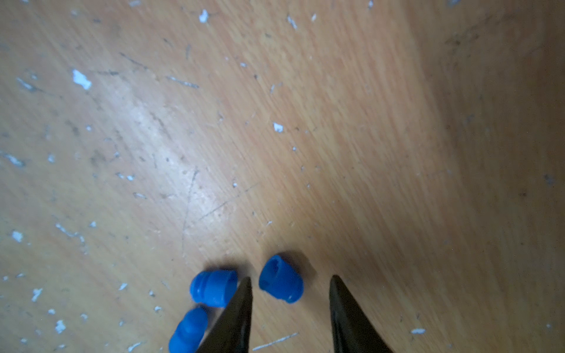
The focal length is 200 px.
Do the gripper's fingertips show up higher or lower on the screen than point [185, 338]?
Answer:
Higher
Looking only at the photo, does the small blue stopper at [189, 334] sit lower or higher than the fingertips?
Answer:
Lower
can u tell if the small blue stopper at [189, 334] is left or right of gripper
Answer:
Left
